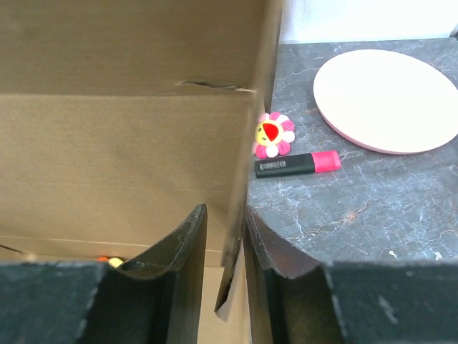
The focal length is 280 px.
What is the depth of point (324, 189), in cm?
34.4
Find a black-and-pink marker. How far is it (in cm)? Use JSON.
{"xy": [320, 161], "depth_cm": 34.6}
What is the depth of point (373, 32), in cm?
51.9
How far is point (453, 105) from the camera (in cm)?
37.7
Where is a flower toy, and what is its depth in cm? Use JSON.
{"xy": [275, 128], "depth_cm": 37.2}
